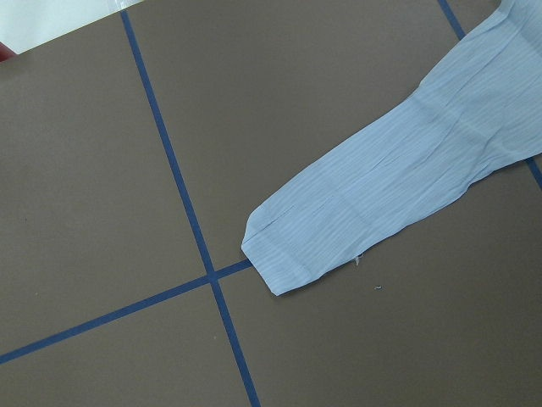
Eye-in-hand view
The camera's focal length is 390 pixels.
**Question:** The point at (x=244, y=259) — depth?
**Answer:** roughly 47.7 cm

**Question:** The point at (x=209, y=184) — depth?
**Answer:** roughly 49.9 cm

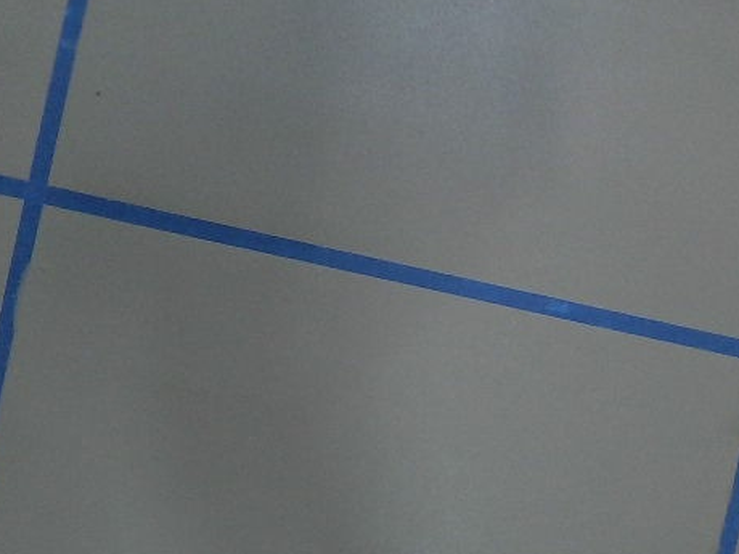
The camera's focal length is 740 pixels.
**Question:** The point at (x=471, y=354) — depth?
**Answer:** roughly 39.4 cm

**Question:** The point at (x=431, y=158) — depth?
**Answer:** roughly 39.4 cm

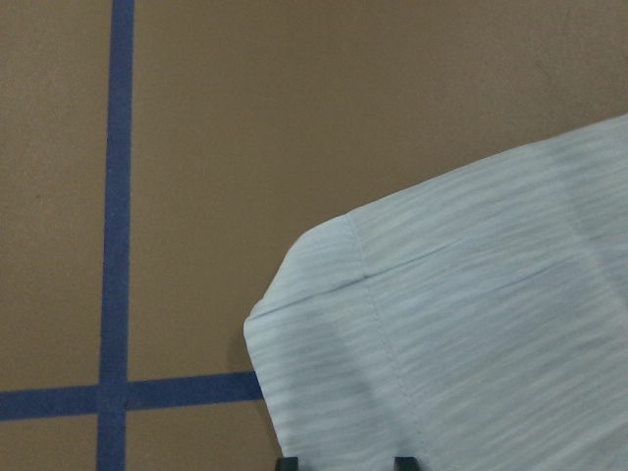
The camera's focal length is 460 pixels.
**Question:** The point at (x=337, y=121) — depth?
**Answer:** roughly 18.9 cm

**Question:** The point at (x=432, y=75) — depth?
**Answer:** roughly 19.5 cm

